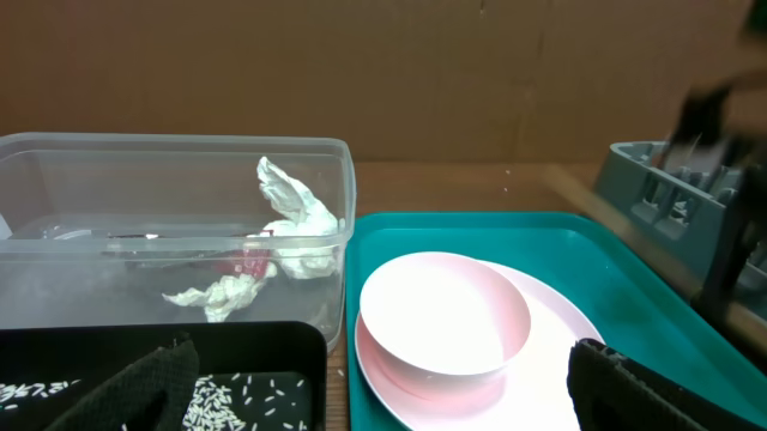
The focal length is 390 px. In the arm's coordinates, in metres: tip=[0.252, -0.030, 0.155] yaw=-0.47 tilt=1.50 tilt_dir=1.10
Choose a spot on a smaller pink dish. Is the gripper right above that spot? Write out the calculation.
Smaller pink dish: pixel (444, 309)
Going straight down, the gripper lands: below the image
Gap right in the image: about 0.059 m
Gap up in the image: about 0.171 m
Image right, in the arm's axes = (cos(yaw), sin(yaw)) = (cos(-0.47), sin(-0.47)) = (0.892, -0.453)
Image up, in the arm's axes = (-sin(yaw), cos(yaw)) = (0.453, 0.892)
Move = gap right * image right + gap up * image up = 0.059 * (0.892, -0.453) + 0.171 * (0.453, 0.892) = (0.130, 0.126) m
Target = tip + move = (0.252, -0.030) + (0.130, 0.126) = (0.382, 0.096) m
Length of the move = sqrt(0.130^2 + 0.126^2) = 0.181 m
Lined up (within 0.02 m)? 0.181 >= 0.02, so no
